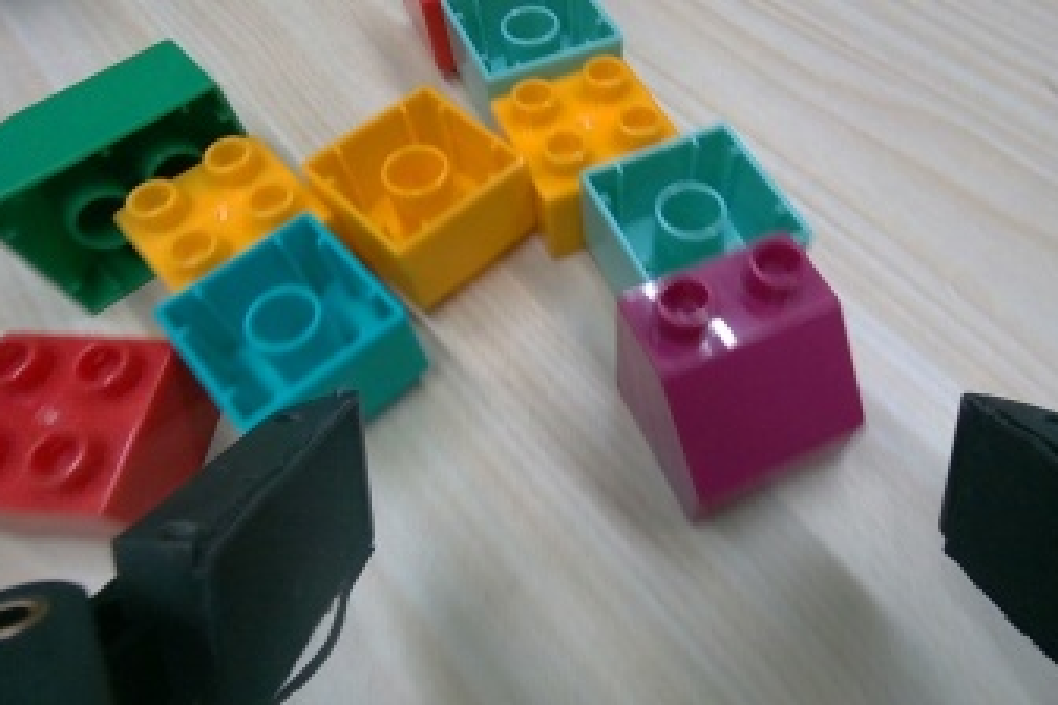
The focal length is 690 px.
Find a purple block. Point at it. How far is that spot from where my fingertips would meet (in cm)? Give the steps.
Where the fingertips would meet: at (651, 417), depth ~ 11.2 cm
Purple block: at (735, 360), depth ~ 10.1 cm
Ahead = object depth - fingertip depth = 10.1 - 11.2 = -1.1 cm
Right of the fingertips ~ 1.1 cm
Down from the fingertips ~ -0.9 cm
Straight-line distance = sqrt(ahead**2 + right**2 + down**2) = sqrt((-1.1)**2 + 1.1**2 + (-0.9)**2) = 1.8 cm
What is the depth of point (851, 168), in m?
0.16
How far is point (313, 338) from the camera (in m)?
0.11
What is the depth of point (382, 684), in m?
0.11
